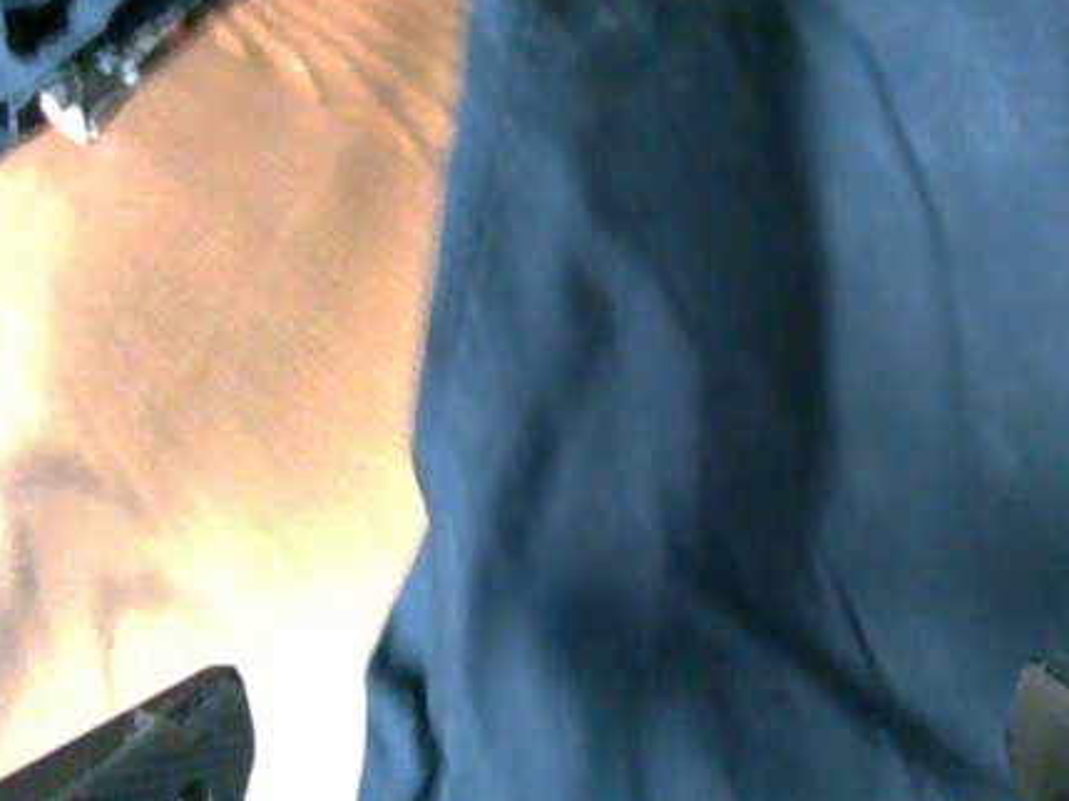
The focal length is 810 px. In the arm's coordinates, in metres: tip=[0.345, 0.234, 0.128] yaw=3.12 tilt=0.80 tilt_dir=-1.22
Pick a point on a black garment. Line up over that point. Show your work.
Black garment: pixel (926, 374)
Spot straight below the gripper: (804, 712)
Offset right in the image ≈ 0.039 m
Offset up in the image ≈ 0.091 m
Image right, in the arm's axes = (cos(yaw), sin(yaw)) = (cos(3.12), sin(3.12)) = (-1.000, 0.022)
Image up, in the arm's axes = (-sin(yaw), cos(yaw)) = (-0.022, -1.000)
Move = offset right × image right + offset up × image up = 0.039 × (-1.000, 0.022) + 0.091 × (-0.022, -1.000) = (-0.041, -0.090) m
Goal = tip + move = (0.345, 0.234) + (-0.041, -0.090) = (0.304, 0.144) m
Length of the move = √((-0.041)² + (-0.090)²) = 0.099 m
Lined up to begin with (within 0.02 m)? 0.099 ≥ 0.02, so no
